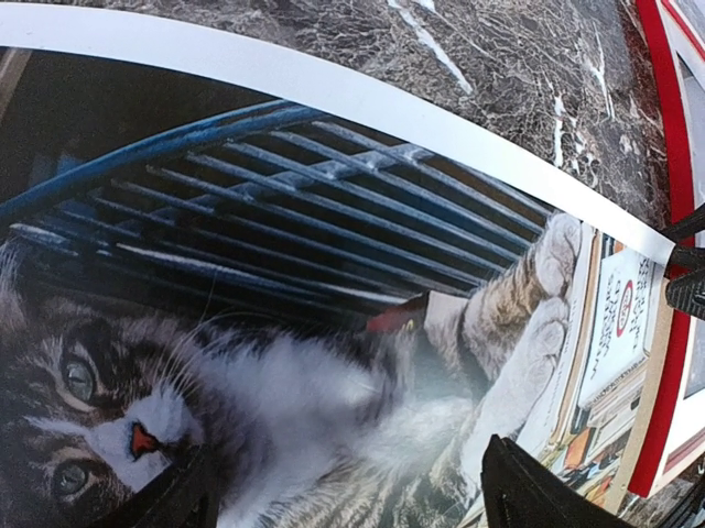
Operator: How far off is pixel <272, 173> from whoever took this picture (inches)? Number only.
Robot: 3.9
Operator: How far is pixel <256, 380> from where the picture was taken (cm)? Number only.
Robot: 9.9
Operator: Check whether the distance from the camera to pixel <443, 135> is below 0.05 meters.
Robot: no
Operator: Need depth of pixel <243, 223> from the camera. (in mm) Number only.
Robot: 97
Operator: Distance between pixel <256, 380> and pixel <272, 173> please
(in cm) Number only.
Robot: 5.7
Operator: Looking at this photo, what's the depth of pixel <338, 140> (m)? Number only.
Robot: 0.105
